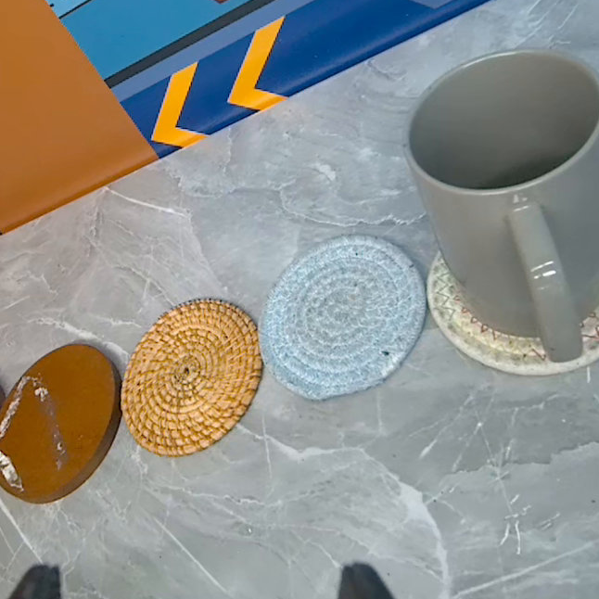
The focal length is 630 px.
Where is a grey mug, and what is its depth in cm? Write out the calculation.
Pixel: (511, 120)
Opposite edges: (505, 53), (514, 334)
Apparent span = sqrt((514 - 505)^2 + (334 - 53)^2) = 281 px
Physical span ≈ 12.9 cm
Distance from the camera = focal length * physical span / apparent span = 630 * 12.9 / 281 = 28.9 cm
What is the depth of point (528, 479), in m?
0.29
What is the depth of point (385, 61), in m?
0.51
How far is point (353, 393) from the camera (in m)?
0.36
